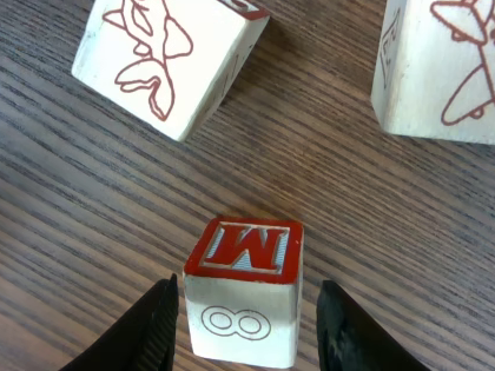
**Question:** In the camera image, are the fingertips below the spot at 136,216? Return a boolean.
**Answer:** True.

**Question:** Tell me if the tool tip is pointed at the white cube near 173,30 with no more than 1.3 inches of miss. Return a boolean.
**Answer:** False

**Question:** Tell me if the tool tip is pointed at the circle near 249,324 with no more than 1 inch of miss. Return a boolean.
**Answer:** True

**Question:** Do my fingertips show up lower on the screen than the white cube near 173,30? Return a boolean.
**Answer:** True.

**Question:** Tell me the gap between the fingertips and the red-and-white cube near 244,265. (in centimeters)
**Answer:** 0.9 centimeters.

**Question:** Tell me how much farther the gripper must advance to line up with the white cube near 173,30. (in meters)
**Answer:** 0.006 meters.

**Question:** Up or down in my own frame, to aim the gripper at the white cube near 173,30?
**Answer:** Up.

